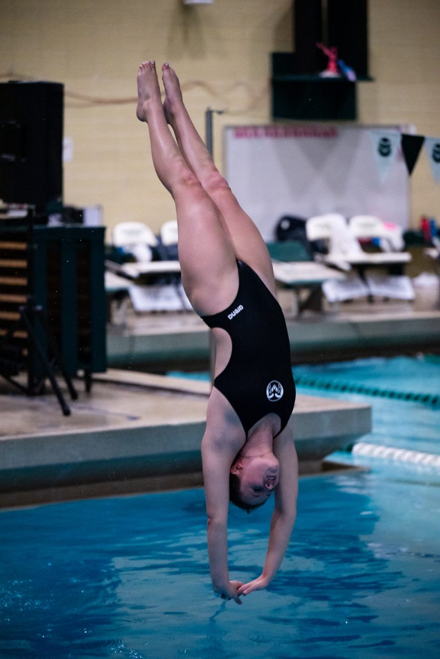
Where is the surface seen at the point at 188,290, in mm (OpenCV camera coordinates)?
(-114, -143, 7006)

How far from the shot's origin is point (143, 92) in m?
7.47

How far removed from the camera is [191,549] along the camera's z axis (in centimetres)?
920

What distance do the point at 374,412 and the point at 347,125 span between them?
1042 centimetres

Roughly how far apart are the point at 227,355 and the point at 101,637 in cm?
133

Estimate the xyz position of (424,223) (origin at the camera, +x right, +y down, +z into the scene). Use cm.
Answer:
(256, -133, 2409)

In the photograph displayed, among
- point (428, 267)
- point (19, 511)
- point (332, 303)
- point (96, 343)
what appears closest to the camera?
point (19, 511)

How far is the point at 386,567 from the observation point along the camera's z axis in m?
8.72

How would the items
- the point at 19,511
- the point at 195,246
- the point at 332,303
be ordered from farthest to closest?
the point at 332,303, the point at 19,511, the point at 195,246

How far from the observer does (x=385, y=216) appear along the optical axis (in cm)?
2487

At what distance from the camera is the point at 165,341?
1723 centimetres

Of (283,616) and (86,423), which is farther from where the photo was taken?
(86,423)

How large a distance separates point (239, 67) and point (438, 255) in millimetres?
3790

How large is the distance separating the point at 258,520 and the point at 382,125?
1515 cm

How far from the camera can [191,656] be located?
6967 mm

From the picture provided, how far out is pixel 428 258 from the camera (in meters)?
24.9

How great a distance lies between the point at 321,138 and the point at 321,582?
16252 millimetres

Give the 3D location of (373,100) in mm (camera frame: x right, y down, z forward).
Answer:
(1959, -2928, 24637)

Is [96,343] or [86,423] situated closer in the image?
[86,423]

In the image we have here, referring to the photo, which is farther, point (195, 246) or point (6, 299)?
point (6, 299)

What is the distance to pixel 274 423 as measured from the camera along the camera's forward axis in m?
6.78

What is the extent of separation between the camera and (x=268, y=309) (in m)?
6.87

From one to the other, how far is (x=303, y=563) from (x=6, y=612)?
5.51ft
